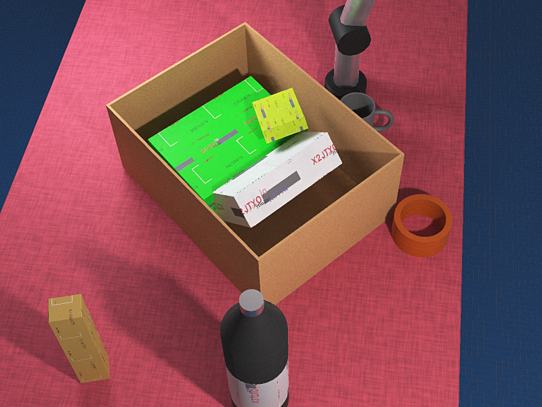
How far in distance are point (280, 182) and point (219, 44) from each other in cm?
31.2

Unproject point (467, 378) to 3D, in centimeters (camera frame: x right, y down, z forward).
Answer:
(46.4, 41.1, 196.6)

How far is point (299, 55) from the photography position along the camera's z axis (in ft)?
5.53

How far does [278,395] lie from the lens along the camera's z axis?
1182mm

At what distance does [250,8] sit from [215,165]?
0.52 metres

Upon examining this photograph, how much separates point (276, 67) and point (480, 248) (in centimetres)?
93.4

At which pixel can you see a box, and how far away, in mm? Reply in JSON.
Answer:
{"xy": [276, 179], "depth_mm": 1324}

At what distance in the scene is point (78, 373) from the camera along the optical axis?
126.2 centimetres

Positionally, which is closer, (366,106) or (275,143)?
(275,143)

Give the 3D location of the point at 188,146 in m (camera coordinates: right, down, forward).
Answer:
(-0.140, -0.097, 1.410)

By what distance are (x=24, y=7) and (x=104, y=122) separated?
4.373 feet

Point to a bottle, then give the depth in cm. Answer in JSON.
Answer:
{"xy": [256, 352], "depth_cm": 105.1}

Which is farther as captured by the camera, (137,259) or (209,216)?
(137,259)

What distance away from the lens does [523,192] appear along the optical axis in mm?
2267

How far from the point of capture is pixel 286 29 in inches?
68.00

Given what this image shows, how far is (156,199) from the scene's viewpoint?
147.2 centimetres

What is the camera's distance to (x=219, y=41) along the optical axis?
4.853 ft

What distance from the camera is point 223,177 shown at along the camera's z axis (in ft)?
4.53

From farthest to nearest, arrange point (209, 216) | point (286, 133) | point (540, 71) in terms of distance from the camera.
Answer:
point (540, 71)
point (286, 133)
point (209, 216)
